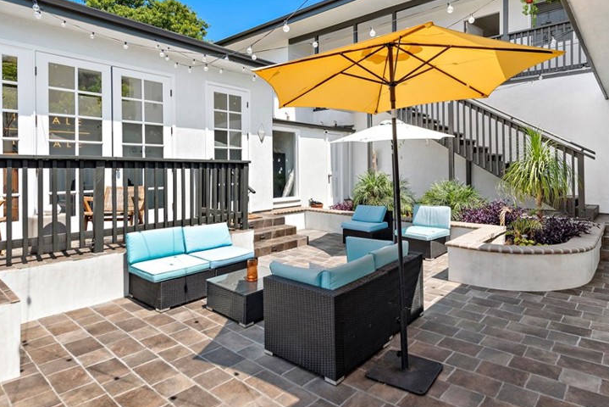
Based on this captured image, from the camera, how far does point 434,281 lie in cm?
511

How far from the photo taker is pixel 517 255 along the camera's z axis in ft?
15.1

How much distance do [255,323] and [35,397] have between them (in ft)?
5.74

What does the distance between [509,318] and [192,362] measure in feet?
10.1

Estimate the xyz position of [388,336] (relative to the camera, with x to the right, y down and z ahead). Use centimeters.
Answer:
(74, 115, 338)

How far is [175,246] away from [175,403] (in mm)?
2474

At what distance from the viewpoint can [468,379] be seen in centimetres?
281

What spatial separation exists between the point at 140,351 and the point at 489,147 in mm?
7494

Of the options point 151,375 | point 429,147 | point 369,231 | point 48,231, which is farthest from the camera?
point 429,147

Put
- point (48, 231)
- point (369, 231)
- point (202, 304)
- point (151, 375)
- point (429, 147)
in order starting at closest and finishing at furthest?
point (151, 375) < point (202, 304) < point (48, 231) < point (369, 231) < point (429, 147)

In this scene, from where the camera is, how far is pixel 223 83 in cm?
776

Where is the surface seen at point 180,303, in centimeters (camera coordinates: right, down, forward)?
(-137, 109, 439)

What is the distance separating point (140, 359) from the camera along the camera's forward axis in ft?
10.6

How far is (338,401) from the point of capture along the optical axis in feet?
8.58

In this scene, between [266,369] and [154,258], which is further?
[154,258]

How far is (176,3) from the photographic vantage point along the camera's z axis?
60.9 feet

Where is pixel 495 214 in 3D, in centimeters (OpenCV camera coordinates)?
(367, 19, 705)

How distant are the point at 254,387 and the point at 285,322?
505 millimetres

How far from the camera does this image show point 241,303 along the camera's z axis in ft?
12.6

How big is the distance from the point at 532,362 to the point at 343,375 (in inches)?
59.9

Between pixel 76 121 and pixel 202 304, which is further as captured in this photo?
pixel 76 121

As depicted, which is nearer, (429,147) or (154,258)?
(154,258)

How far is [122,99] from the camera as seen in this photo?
6331mm
